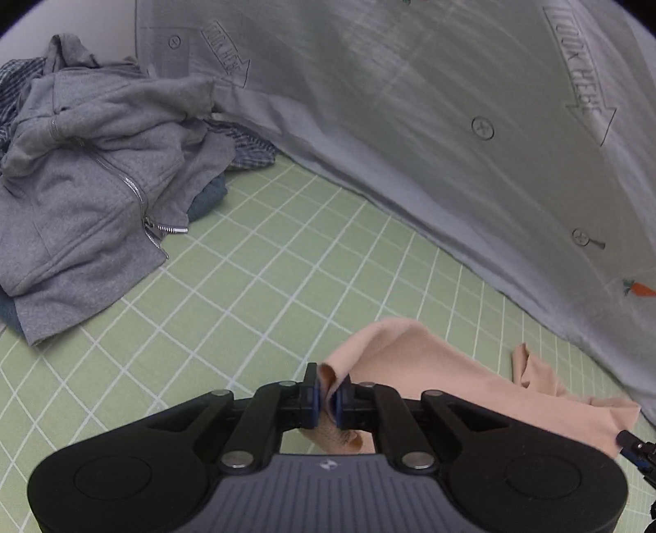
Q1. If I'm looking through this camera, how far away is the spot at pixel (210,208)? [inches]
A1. 12.6 in

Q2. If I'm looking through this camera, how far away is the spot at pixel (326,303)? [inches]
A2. 11.4 in

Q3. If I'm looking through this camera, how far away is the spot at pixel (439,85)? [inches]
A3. 10.7 in

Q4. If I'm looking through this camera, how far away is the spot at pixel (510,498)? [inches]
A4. 1.6 in

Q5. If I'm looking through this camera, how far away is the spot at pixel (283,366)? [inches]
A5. 9.6 in

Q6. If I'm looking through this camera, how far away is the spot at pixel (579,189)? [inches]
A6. 9.9 in

